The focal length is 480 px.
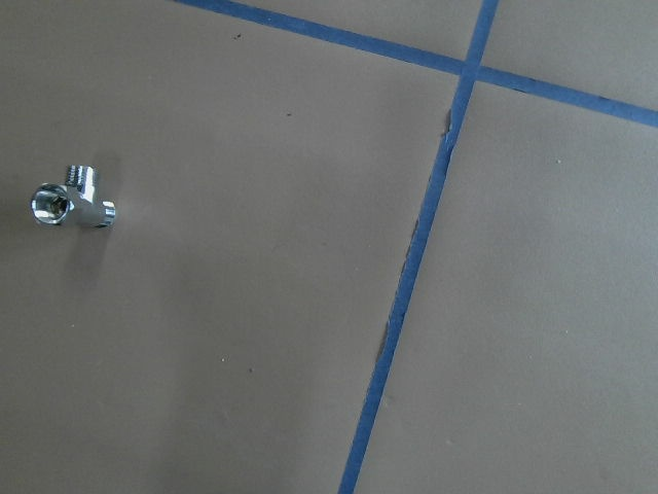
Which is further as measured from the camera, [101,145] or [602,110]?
[101,145]

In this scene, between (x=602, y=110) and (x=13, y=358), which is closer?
(x=602, y=110)

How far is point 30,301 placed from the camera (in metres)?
0.339

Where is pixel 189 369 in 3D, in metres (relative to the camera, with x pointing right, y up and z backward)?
(-0.098, -0.087, -0.332)

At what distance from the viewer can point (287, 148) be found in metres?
0.329

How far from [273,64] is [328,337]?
0.192 metres

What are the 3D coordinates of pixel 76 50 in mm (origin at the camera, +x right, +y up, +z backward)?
(-181, 139, -338)

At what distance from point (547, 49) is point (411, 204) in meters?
0.137

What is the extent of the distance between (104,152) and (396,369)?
25.5 centimetres

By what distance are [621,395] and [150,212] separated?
13.50 inches

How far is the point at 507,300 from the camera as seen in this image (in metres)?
0.319

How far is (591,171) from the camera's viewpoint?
0.316 metres

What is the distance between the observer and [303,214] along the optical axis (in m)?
0.328

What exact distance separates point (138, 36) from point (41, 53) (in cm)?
7.2

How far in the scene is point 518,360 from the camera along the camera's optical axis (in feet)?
1.045

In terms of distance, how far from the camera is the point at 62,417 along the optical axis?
1.106ft

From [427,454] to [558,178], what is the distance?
20.5 centimetres

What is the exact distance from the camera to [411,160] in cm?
32.3

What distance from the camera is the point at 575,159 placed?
317 millimetres

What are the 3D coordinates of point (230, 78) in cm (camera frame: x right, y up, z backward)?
(-6.9, 11.6, -33.1)
